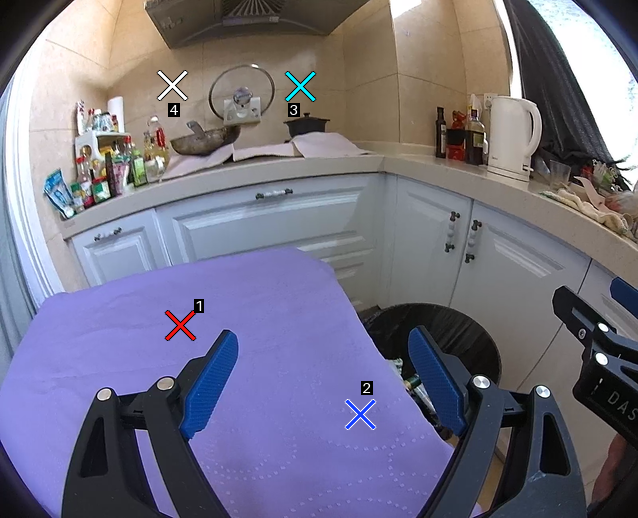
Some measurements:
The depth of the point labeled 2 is 20.3 cm.
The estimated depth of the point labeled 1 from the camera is 31.7 cm.
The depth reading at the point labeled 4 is 78.6 cm.
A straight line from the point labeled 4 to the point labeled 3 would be 67.3 cm long.
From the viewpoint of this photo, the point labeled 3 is 101.6 cm away.
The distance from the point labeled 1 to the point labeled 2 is 28.0 cm.
